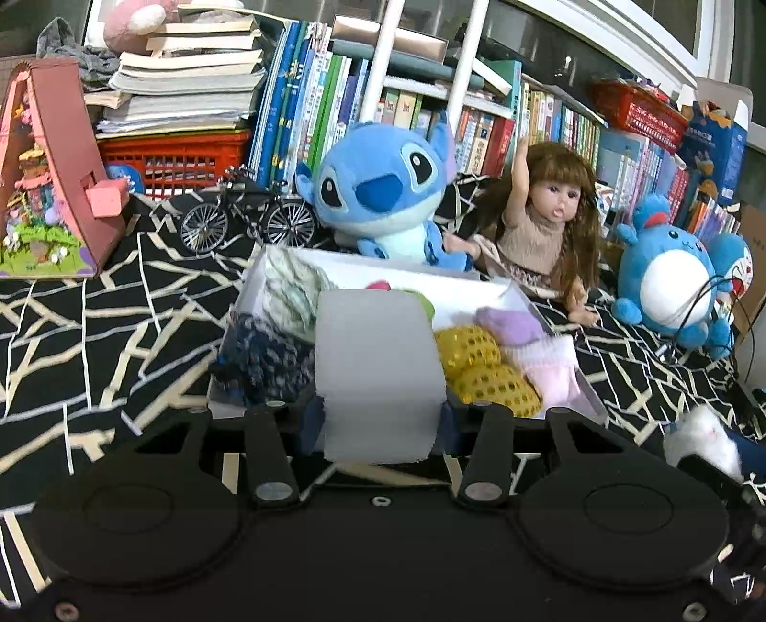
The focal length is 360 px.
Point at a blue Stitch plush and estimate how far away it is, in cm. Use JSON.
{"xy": [378, 192], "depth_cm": 34.6}
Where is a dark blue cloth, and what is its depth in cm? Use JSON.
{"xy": [268, 359], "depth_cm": 22.0}
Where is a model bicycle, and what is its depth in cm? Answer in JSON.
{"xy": [244, 216], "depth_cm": 41.6}
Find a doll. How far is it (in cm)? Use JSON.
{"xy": [541, 225], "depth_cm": 44.9}
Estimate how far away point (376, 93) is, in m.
0.40
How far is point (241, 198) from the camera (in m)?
0.40
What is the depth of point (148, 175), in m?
0.38
